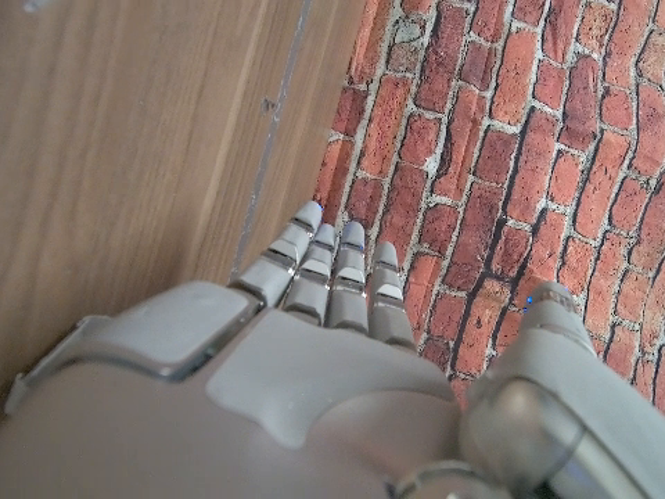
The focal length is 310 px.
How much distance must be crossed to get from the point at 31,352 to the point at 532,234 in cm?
60.8

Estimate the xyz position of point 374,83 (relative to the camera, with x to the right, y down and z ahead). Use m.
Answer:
(0.081, -0.279, 0.567)

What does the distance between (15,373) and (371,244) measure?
0.468m

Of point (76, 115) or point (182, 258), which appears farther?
point (182, 258)

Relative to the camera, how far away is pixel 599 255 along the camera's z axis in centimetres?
50.5

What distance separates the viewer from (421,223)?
539 mm

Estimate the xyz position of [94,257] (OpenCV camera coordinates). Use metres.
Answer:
(-0.106, 0.004, 0.157)

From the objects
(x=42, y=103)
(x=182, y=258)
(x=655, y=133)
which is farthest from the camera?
(x=655, y=133)

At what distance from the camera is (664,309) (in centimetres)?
51.3

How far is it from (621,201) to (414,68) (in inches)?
17.33

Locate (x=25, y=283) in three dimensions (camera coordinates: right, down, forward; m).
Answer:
(-0.112, 0.012, 0.131)

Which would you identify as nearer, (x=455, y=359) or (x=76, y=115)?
(x=76, y=115)

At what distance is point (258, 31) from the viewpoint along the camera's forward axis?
0.794 ft

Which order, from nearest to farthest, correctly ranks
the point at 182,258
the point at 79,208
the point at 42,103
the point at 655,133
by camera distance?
1. the point at 42,103
2. the point at 79,208
3. the point at 182,258
4. the point at 655,133

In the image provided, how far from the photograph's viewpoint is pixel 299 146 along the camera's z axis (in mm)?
417

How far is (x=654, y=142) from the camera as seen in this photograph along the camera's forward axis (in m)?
0.485

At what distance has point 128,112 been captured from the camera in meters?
0.154

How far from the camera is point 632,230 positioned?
0.500 meters

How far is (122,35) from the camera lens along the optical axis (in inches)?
5.58

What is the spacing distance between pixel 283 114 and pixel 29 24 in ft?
0.762

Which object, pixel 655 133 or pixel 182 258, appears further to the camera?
pixel 655 133

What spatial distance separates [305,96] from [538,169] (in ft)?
1.358

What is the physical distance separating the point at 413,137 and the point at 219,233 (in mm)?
404
